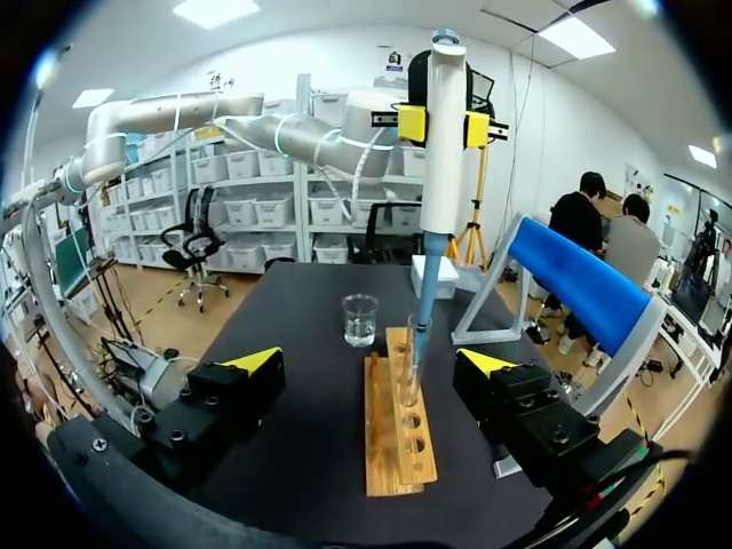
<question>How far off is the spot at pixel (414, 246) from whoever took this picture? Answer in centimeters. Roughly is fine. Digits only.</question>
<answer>172</answer>
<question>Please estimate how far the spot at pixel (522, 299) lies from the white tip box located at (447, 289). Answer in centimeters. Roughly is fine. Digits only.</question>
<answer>21</answer>
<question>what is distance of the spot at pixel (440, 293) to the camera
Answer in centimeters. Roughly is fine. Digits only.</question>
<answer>60</answer>
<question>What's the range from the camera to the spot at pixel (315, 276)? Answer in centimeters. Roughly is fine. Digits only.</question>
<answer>69</answer>
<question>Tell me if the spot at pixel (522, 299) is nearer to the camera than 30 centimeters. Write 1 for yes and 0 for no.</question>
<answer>0</answer>
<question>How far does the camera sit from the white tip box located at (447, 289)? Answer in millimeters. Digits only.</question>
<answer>591</answer>
